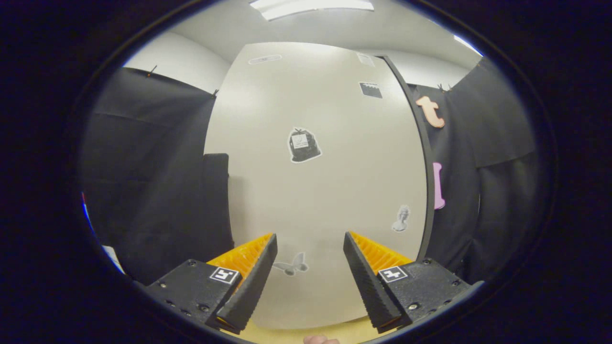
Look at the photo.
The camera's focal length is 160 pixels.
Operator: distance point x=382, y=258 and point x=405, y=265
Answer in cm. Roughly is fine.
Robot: Estimated: 2 cm.
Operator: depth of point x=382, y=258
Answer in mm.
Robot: It's about 84 mm away.
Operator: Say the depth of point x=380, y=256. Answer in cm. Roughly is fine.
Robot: Point x=380, y=256 sits about 9 cm away.
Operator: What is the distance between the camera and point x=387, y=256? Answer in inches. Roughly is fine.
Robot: The camera is 3 in from point x=387, y=256.
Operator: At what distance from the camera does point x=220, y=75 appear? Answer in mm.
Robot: Roughly 984 mm.
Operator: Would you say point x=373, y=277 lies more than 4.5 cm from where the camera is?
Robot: Yes.
